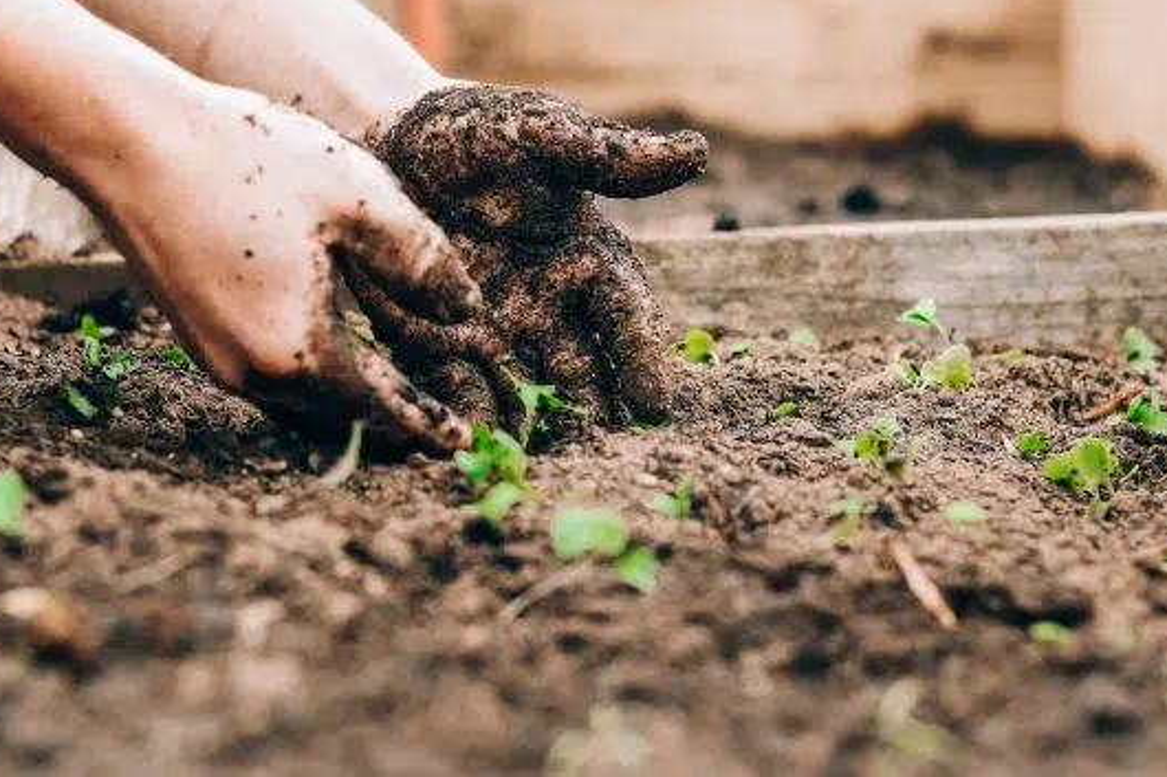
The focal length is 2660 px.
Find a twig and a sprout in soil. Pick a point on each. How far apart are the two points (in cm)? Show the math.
Twig: at (544, 591), depth: about 93.1 cm
Sprout in soil: at (604, 544), depth: about 93.4 cm
Offset across the image: about 2.6 cm
Depth offset = 93.4 - 93.1 = 0.3 cm
Distance = sqrt(offset across the image^2 + depth offset^2) = sqrt(2.6^2 + 0.3^2) = 2.6 cm
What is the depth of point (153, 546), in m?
0.918
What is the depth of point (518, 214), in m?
1.187
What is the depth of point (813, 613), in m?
0.921
